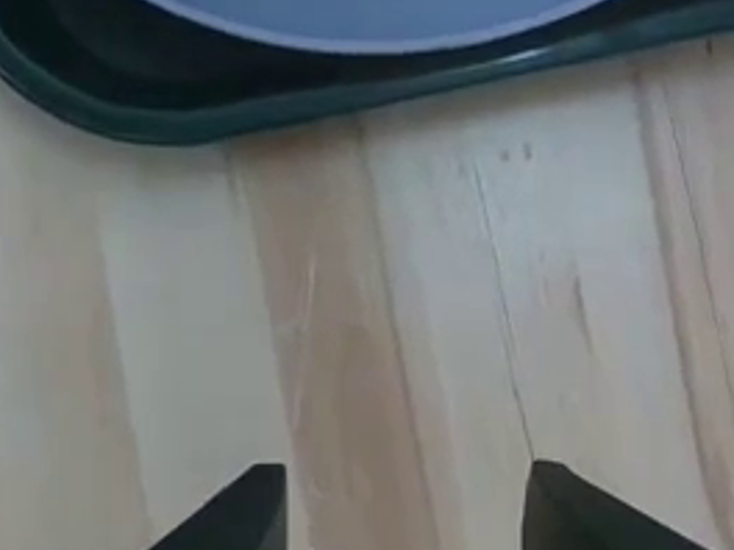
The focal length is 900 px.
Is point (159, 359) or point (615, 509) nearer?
point (615, 509)

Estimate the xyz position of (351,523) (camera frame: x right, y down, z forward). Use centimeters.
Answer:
(-0.5, 7.0, 24.8)

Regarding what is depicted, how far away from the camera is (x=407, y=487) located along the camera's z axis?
0.249m

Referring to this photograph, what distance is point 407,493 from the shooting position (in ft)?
0.818

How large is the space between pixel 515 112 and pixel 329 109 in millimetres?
54

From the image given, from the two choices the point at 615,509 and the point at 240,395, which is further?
the point at 240,395

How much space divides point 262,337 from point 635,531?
0.582ft

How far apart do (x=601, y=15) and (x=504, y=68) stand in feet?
0.095

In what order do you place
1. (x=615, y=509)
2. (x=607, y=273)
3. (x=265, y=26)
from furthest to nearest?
(x=607, y=273) → (x=265, y=26) → (x=615, y=509)

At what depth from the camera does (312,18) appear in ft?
0.788

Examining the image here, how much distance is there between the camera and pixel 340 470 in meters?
0.250

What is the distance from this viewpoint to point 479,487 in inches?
9.84

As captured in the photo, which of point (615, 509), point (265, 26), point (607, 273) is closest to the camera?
point (615, 509)

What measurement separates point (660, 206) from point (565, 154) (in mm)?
30

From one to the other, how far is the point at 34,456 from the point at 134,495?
31 mm

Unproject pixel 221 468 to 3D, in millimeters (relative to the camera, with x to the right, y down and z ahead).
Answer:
(-41, 55, 249)

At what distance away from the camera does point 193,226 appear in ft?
0.839

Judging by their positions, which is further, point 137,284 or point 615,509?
point 137,284

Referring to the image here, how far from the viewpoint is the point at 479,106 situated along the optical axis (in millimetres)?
261

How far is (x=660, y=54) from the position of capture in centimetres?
26.3

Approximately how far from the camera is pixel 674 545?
0.271ft

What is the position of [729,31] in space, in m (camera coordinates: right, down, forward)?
(0.096, -0.065, 0.251)

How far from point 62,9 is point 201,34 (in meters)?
0.041
